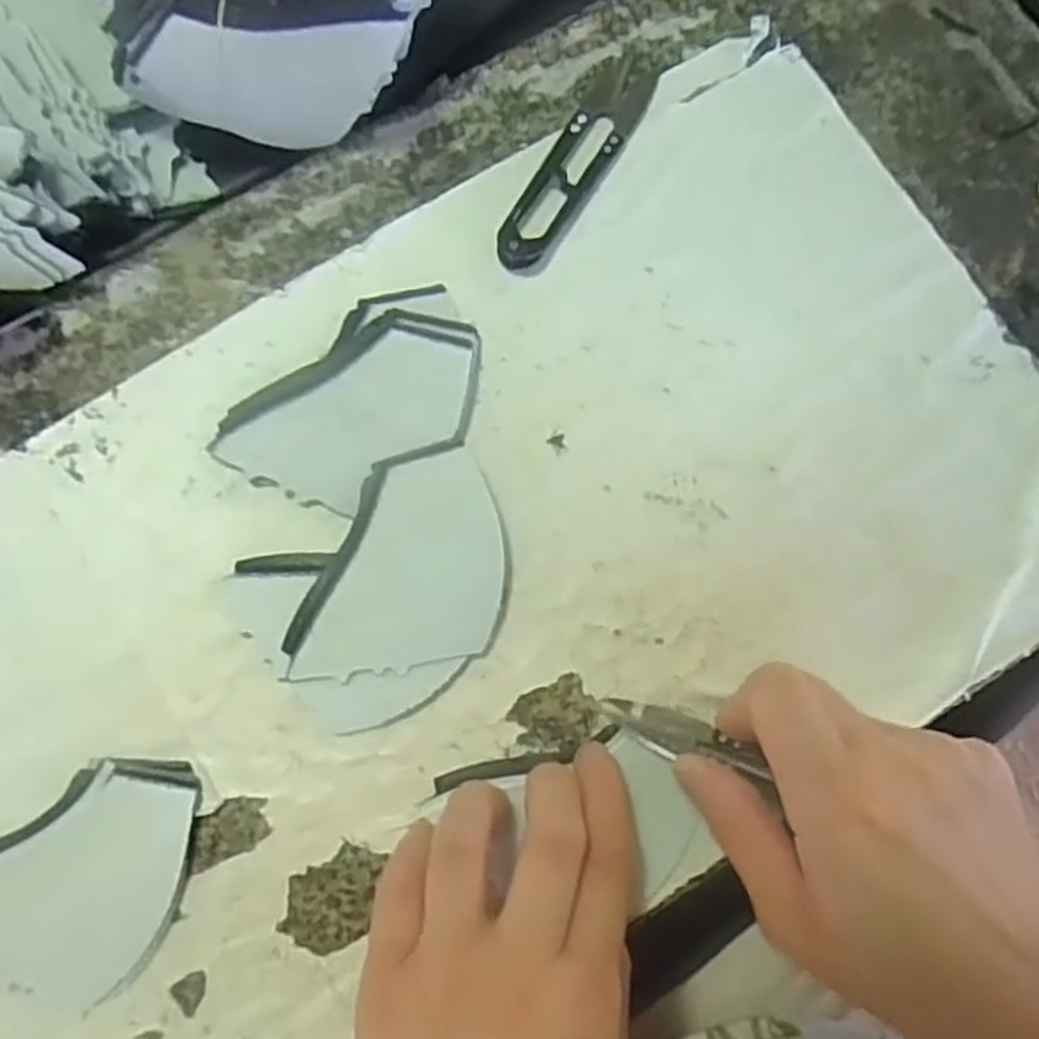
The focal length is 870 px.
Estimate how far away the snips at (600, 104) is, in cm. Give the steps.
Opposite edges: (641, 71), (509, 271)
Actual span ≈ 9.3 cm
Span in pixels = sqrt((641 - 509)^2 + (271 - 71)^2) = 240 px
Depth = focal length * actual span / span in pixels = 870 * 9.3 / 240 = 33.7 cm
